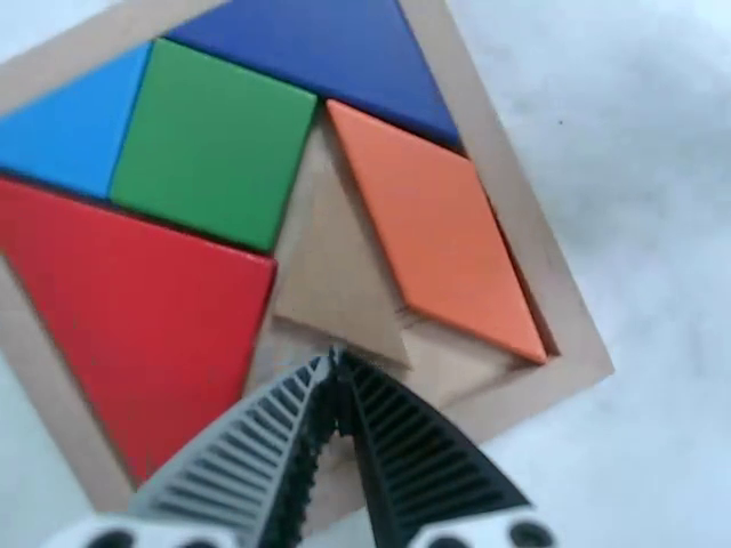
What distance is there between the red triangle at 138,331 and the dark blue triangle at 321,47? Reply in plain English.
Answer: Somewhere around 7.6 centimetres.
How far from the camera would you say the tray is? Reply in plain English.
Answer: Depth: 12.1 centimetres.
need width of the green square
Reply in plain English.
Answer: Around 3.7 centimetres across.
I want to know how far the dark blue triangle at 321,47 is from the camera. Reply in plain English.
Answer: The depth is 11.4 centimetres.
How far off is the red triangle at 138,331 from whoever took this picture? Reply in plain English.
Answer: The camera is 11.8 centimetres from the red triangle at 138,331.
